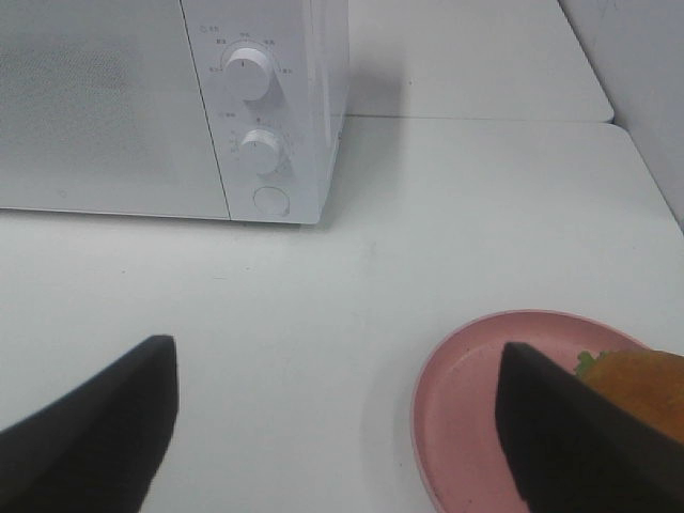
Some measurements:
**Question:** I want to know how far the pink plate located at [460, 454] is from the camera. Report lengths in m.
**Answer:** 0.366 m.

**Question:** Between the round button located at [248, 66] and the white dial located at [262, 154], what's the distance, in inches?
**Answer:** 3.1 in.

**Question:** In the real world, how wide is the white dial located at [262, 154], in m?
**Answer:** 0.038 m.

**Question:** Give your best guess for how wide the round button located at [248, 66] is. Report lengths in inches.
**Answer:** 1.5 in.

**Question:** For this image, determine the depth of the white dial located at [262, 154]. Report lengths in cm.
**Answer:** 46.3 cm.

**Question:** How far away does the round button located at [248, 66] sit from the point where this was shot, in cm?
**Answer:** 41.1 cm.

